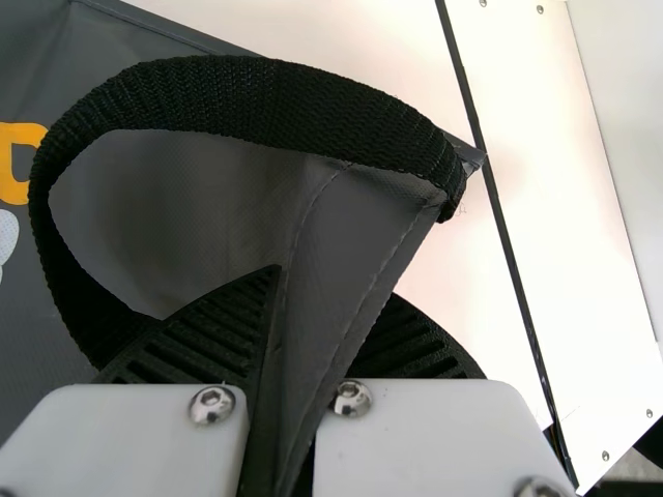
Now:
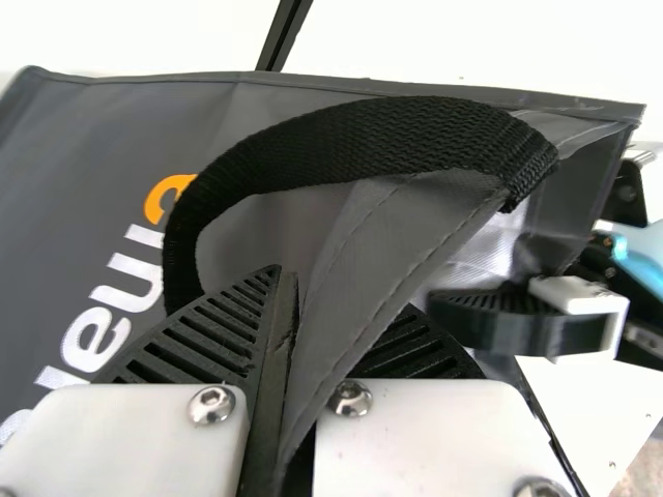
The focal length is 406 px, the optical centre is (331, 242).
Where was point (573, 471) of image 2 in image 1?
[567, 457]
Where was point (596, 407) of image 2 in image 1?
[602, 398]
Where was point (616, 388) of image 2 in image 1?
[626, 382]
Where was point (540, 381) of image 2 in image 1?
[554, 363]
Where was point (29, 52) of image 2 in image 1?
out of view
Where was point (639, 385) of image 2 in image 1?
[647, 383]
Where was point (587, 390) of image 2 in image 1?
[598, 380]
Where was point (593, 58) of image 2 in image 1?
out of view
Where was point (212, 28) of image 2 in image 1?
out of view
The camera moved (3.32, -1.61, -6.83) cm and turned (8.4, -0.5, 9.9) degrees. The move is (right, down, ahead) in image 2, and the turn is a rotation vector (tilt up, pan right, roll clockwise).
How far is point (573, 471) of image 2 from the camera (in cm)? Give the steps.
Same point in image 1: (567, 457)
Lens distortion: small
Corrected for the turn = (567, 457) rotated by (-8.4, 0.5, -9.9) degrees = (635, 491)
Parallax in x = 635 - 573 = 62 px
Pixels from centre = 635 - 331 = 304 px
Depth = (focal length · move right - pixels from centre · move ahead) / parallax = (406 · 3.32 - 304 · (-6.83)) / 62 = (1347.92 - (-2076.32)) / 62 = 3424.24 / 62 = 55.2 cm
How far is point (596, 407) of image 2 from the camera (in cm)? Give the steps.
Same point in image 1: (602, 398)
Lens distortion: small
Corrected for the turn = (602, 398) rotated by (-8.4, 0.5, -9.9) degrees = (654, 417)
Parallax in x = 654 - 596 = 58 px
Pixels from centre = 654 - 331 = 323 px
Depth = (focal length · move right - pixels from centre · move ahead) / parallax = (406 · 3.32 - 323 · (-6.83)) / 58 = (1347.92 - (-2206.09)) / 58 = 3554.01 / 58 = 61.3 cm
